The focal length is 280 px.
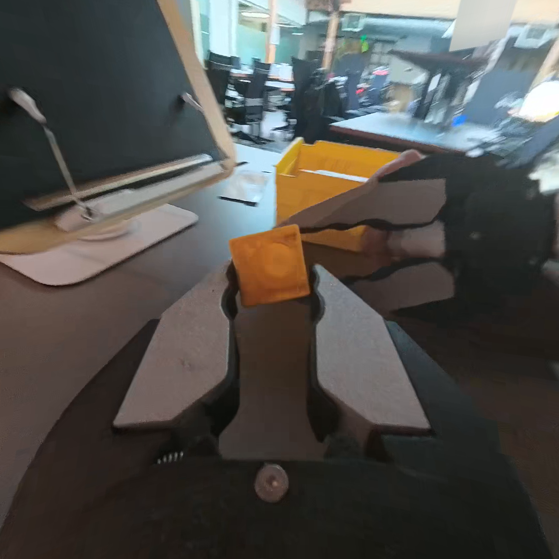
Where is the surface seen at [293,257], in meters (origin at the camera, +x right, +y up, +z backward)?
(0.006, 0.009, -0.122)

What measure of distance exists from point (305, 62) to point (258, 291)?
2.49 metres

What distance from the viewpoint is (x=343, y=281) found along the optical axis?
167 mm

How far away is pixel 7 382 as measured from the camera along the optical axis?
0.647ft

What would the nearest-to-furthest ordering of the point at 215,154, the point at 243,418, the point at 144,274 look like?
the point at 243,418 < the point at 144,274 < the point at 215,154

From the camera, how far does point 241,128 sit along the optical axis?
4.24 metres

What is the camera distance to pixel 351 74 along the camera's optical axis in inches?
116.97

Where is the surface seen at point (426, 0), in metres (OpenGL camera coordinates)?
(2.472, 4.708, -4.910)

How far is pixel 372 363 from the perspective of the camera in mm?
78

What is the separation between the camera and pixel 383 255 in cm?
22.8

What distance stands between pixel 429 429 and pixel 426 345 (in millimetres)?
246

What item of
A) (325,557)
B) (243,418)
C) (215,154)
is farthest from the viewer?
(215,154)

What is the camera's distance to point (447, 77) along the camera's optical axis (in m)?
2.58

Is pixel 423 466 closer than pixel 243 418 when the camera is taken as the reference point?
Yes

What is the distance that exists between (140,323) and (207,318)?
0.642 feet

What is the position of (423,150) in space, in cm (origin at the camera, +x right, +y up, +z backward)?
(77.4, 68.9, -153.2)

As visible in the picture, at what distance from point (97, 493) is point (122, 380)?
0.03 metres

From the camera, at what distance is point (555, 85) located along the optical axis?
455.8cm

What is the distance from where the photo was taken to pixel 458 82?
2562 millimetres

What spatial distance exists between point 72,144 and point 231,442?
0.878ft

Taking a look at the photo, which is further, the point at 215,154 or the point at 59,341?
the point at 215,154

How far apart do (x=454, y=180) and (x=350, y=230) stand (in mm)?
224
